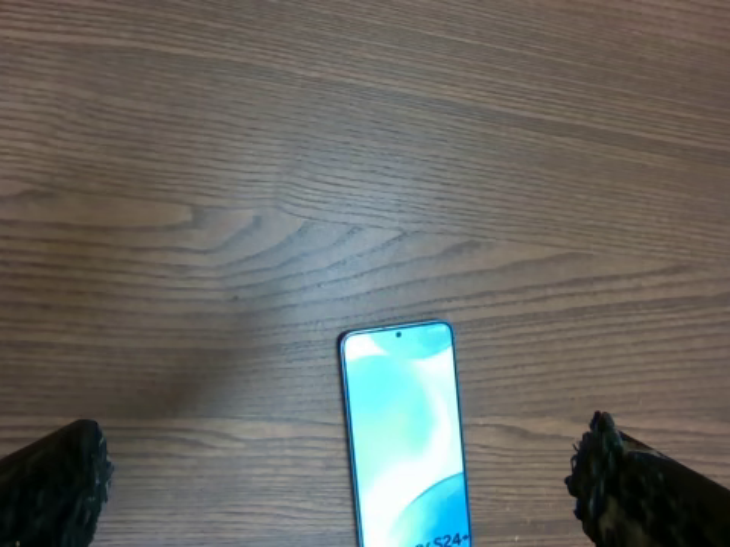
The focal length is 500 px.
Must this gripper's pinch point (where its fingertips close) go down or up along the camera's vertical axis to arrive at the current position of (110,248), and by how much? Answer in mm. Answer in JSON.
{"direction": "up", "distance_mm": 48}

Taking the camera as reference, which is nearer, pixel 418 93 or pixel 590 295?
pixel 418 93

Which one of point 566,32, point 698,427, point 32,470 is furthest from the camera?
point 698,427

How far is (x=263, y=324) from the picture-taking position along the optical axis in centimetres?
29.5

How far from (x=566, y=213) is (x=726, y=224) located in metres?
0.154

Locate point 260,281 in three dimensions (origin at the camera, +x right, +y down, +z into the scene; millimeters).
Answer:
(-63, 5, 295)

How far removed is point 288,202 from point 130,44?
12.5cm

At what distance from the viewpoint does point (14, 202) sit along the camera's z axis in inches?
10.13

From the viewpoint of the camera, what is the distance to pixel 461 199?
0.334m

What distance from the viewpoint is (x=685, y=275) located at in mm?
390

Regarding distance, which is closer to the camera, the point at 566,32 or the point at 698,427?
the point at 566,32

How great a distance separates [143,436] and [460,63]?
30.8 centimetres

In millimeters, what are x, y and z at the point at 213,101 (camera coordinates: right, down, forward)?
(-89, -102, 288)

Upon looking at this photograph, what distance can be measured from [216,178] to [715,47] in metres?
0.407

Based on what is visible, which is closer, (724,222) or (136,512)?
(136,512)

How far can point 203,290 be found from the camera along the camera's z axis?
285mm

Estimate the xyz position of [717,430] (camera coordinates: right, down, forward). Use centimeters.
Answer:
(28.2, 12.6, 40.0)

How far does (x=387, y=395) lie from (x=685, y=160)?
0.987ft

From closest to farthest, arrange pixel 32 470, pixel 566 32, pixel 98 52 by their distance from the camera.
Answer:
pixel 32 470, pixel 98 52, pixel 566 32

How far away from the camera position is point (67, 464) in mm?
81

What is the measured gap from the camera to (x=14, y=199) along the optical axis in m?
0.257

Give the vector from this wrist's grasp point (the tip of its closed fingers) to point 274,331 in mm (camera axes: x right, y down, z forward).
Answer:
(-51, 1, 202)

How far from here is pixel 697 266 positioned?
39.4cm

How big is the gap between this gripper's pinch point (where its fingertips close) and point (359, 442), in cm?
22.0

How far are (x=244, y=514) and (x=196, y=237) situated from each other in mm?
167

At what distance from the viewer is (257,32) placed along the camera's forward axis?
296 millimetres

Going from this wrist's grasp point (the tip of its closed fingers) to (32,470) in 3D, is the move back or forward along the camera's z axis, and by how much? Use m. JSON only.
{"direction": "back", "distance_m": 0.023}
